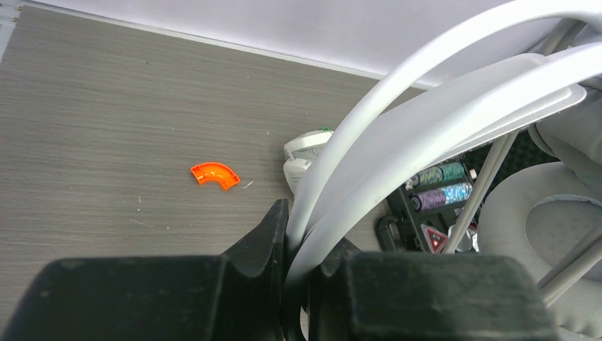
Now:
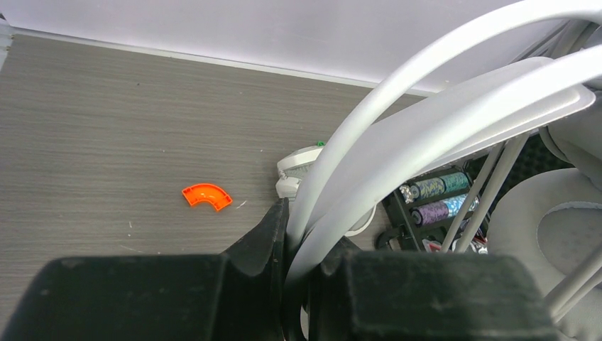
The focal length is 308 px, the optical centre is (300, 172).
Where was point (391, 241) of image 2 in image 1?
[390, 225]
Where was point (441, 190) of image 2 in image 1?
[439, 179]
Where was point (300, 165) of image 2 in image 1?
[308, 147]
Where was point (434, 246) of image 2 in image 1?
[432, 231]
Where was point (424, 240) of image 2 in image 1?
[422, 225]
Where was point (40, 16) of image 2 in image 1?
out of view
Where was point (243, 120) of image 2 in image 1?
[250, 103]
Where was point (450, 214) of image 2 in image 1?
[447, 201]
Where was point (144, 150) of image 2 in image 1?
[153, 127]
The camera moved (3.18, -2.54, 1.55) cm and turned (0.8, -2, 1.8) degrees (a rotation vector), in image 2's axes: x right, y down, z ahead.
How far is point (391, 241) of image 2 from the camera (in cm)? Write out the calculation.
Match in image 1: (390, 225)
Lens distortion: small
With the camera's turn undone = (390, 225) rotated by (-0.8, 2, -1.8) degrees = (404, 227)
Shift in y = 227 - 241 = -14 px
Pixels from centre = 227 - 172 = 55 px
Depth = (focal length · move down - pixels from centre · move ahead) / shift = (308 · (-2.54) - 55 · 1.55) / (-14) = (-782.32 - 85.25) / (-14) = -867.57 / (-14) = 62.0 cm
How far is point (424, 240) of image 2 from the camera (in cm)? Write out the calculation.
Match in image 1: (422, 225)
Lens distortion: small
With the camera's turn undone = (422, 225) rotated by (-0.8, 2, -1.8) degrees = (437, 226)
Shift in y = 226 - 240 = -14 px
Pixels from centre = 226 - 172 = 54 px
Depth = (focal length · move down - pixels from centre · move ahead) / shift = (308 · (-2.54) - 54 · 1.55) / (-14) = (-782.32 - 83.7) / (-14) = -866.02 / (-14) = 61.9 cm
